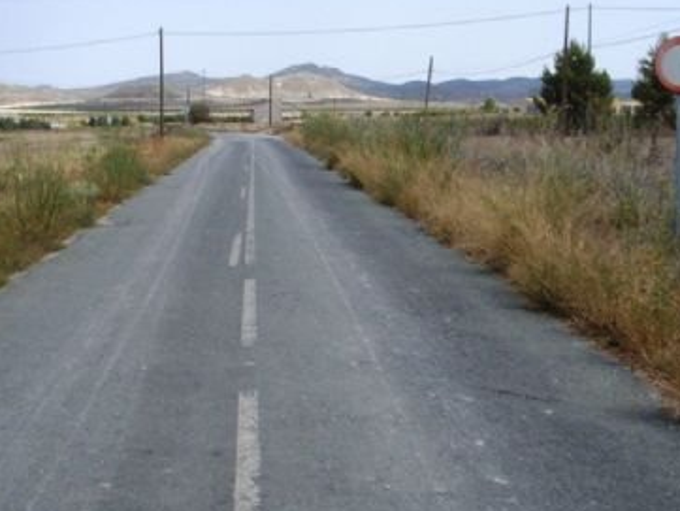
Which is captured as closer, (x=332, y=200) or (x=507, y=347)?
(x=507, y=347)

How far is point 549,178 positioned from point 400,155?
9.85 meters

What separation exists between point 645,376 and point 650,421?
116 centimetres

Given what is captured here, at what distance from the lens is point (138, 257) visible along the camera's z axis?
13574 millimetres

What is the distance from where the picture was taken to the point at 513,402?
22.5 ft

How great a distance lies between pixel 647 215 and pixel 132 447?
8.11 meters

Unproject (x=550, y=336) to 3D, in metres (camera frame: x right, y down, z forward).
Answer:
(1.85, 0.71, 8.93)

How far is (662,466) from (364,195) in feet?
61.2

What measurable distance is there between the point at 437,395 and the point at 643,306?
7.73 feet

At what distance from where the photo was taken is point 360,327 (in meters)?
9.14

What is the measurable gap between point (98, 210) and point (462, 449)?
15390 mm

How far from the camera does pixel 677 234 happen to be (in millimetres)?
10230

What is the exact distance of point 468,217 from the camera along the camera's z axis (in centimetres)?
1491

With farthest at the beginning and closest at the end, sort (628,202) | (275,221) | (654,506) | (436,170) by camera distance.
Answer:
(436,170) > (275,221) > (628,202) > (654,506)

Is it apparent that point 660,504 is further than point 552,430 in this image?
No

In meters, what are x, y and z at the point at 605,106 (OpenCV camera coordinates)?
(5.15, -2.90, 19.66)

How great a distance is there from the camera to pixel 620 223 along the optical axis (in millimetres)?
12574

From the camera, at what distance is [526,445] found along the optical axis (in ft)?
19.5

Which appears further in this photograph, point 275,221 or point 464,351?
point 275,221

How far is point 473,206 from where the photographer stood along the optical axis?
15115mm

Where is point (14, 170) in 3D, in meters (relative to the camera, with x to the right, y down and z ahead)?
(-5.19, -1.35, 15.80)

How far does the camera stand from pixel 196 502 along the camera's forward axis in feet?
16.3

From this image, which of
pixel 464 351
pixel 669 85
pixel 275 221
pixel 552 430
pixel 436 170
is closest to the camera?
pixel 552 430
